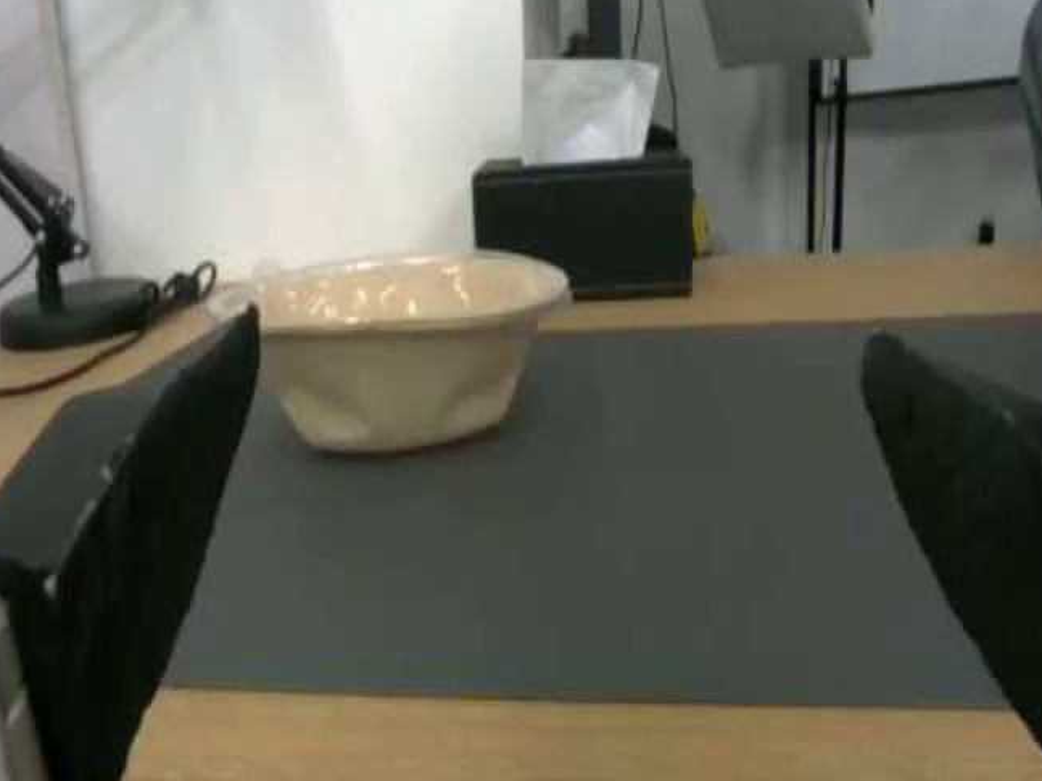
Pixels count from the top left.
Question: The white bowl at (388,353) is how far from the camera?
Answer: I'd estimate 42.0 centimeters.

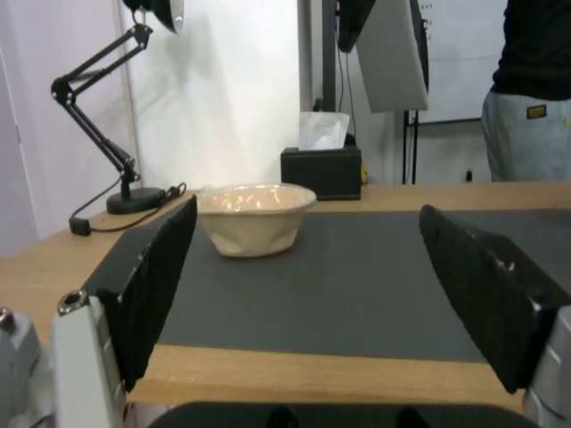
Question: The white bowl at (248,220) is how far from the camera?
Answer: I'd estimate 42.6 centimeters.

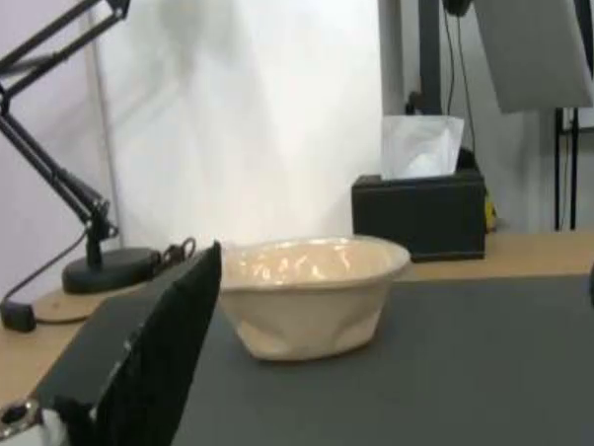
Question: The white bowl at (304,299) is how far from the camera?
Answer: I'd estimate 42.5 centimeters.

